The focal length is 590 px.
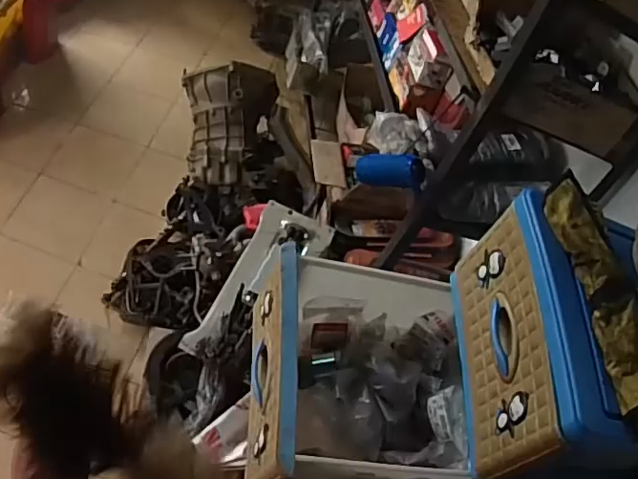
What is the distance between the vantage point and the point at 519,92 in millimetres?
1096

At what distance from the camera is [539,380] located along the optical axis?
77.7cm

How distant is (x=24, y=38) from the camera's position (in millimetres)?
2404

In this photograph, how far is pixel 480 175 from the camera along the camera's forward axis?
145.2 cm

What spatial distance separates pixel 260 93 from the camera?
2.255 m

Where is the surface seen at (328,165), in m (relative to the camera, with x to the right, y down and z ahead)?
(0.038, -0.248, 2.005)

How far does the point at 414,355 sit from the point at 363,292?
0.532 feet

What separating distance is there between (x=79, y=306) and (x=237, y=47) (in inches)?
68.42

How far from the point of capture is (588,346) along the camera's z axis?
761mm

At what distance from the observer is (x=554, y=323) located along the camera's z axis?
0.771 m

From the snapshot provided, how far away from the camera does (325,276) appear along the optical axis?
3.592 feet

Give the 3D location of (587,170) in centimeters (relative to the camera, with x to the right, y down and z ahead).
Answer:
(77.5, -21.4, 153.6)

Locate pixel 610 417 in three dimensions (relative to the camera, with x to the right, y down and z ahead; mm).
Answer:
(414, 210, 704)

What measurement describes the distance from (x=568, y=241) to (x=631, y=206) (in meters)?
0.535

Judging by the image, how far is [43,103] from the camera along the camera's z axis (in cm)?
252.4
